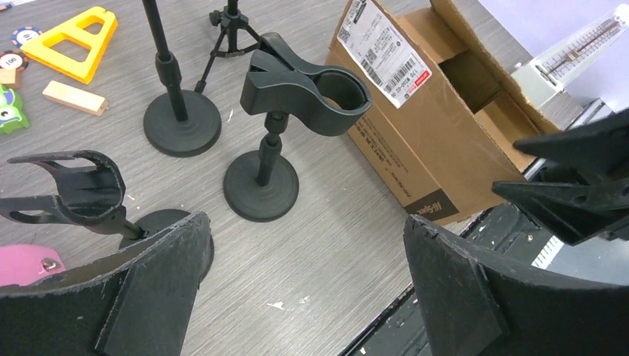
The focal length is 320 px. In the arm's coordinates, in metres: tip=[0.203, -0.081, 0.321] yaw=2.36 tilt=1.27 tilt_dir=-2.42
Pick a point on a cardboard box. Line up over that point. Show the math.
Cardboard box: pixel (451, 114)
Spot straight below the gripper: (262, 278)
Offset right in the picture ~ 0.189 m
Offset up in the picture ~ 0.162 m
Picture right, in the arm's axes = (cos(yaw), sin(yaw)) = (cos(2.36), sin(2.36)) = (-0.710, 0.704)
Picture up, in the arm's axes = (-sin(yaw), cos(yaw)) = (-0.704, -0.710)
Move = offset right * picture right + offset up * picture up = 0.189 * (-0.710, 0.704) + 0.162 * (-0.704, -0.710) = (-0.248, 0.018) m
Goal = tip + move = (0.203, -0.081) + (-0.248, 0.018) = (-0.045, -0.063) m
Length of the move = sqrt((-0.248)**2 + 0.018**2) = 0.249 m
Lined up to begin with (within 0.02 m)? 0.249 >= 0.02, so no
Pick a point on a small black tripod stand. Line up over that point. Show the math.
Small black tripod stand: pixel (228, 18)
Spot straight below the gripper: (262, 278)
Offset right in the picture ~ -0.076 m
Offset up in the picture ~ 0.354 m
Picture right, in the arm's axes = (cos(yaw), sin(yaw)) = (cos(2.36), sin(2.36)) = (-0.710, 0.704)
Picture up, in the arm's axes = (-sin(yaw), cos(yaw)) = (-0.704, -0.710)
Move = offset right * picture right + offset up * picture up = -0.076 * (-0.710, 0.704) + 0.354 * (-0.704, -0.710) = (-0.195, -0.305) m
Goal = tip + move = (0.203, -0.081) + (-0.195, -0.305) = (0.008, -0.386) m
Length of the move = sqrt((-0.195)**2 + (-0.305)**2) = 0.362 m
Lined up to begin with (within 0.02 m)? 0.362 >= 0.02, so no
